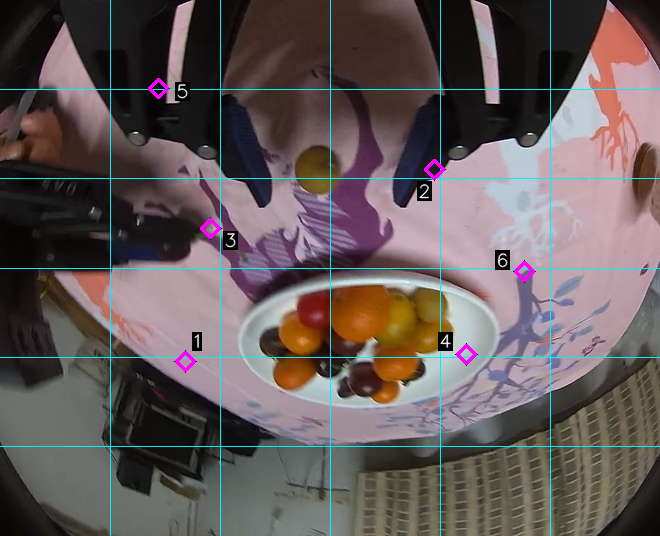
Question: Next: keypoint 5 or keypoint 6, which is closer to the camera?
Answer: keypoint 5

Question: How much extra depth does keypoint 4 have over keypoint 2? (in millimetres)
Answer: 156 mm

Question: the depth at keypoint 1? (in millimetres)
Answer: 321 mm

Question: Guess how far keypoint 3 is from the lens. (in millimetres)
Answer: 176 mm

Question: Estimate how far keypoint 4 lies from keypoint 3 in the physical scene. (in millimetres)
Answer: 277 mm

